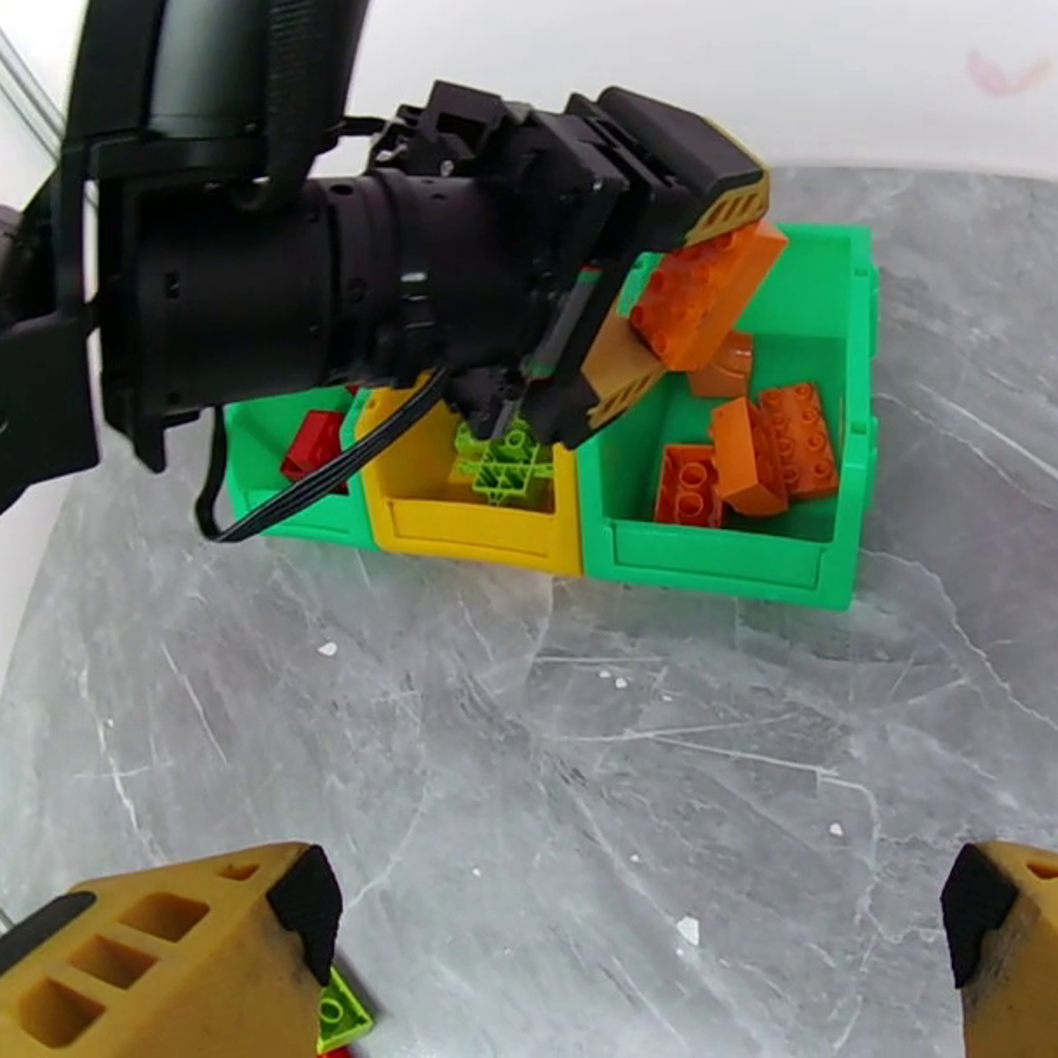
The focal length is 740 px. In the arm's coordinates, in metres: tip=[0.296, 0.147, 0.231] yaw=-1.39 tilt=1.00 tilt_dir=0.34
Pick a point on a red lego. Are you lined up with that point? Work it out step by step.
Red lego: pixel (310, 444)
Where the gripper would land if lowered straight down: (768, 893)
Gap right in the picture: about -0.238 m
Gap up in the picture: about 0.238 m
Picture right, in the arm's axes = (cos(yaw), sin(yaw)) = (cos(-1.39), sin(-1.39)) = (0.180, -0.984)
Picture up, in the arm's axes = (-sin(yaw), cos(yaw)) = (0.984, 0.180)
Move = gap right * picture right + gap up * picture up = -0.238 * (0.180, -0.984) + 0.238 * (0.984, 0.180) = (0.191, 0.277) m
Goal = tip + move = (0.296, 0.147) + (0.191, 0.277) = (0.487, 0.424) m
Distance to move = sqrt(0.191^2 + 0.277^2) = 0.336 m
Lined up (within 0.02 m)? 0.336 >= 0.02, so no
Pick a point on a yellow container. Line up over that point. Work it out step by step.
Yellow container: pixel (444, 517)
Where the gripper would land if lowered straight down: (768, 893)
Gap right in the picture: about -0.140 m
Gap up in the picture: about 0.177 m
Picture right, in the arm's axes = (cos(yaw), sin(yaw)) = (cos(-1.39), sin(-1.39)) = (0.180, -0.984)
Picture up, in the arm's axes = (-sin(yaw), cos(yaw)) = (0.984, 0.180)
Move = gap right * picture right + gap up * picture up = -0.140 * (0.180, -0.984) + 0.177 * (0.984, 0.180) = (0.149, 0.170) m
Goal = tip + move = (0.296, 0.147) + (0.149, 0.170) = (0.445, 0.317) m
Distance to move = sqrt(0.149^2 + 0.170^2) = 0.226 m
Lined up before moving (within 0.02 m)? 0.226 >= 0.02, so no
